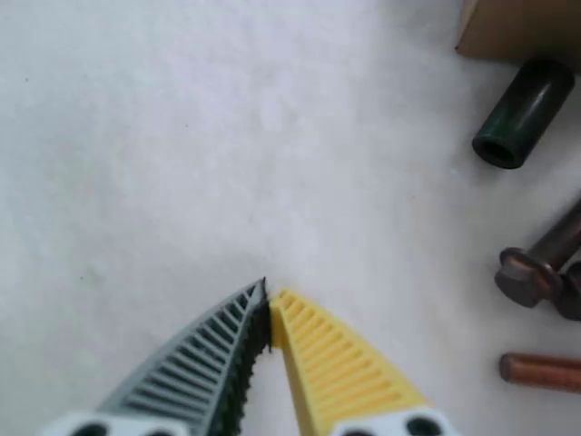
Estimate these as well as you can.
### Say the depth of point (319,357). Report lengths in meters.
I'd estimate 0.099 m.

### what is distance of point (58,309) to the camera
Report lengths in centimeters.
It's roughly 15.7 cm from the lens.

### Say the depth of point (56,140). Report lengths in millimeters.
Roughly 174 mm from the viewpoint.

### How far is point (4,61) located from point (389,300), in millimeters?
Just about 198 mm.

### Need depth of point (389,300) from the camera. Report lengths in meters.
About 0.146 m from the camera.

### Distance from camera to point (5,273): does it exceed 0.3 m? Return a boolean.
False

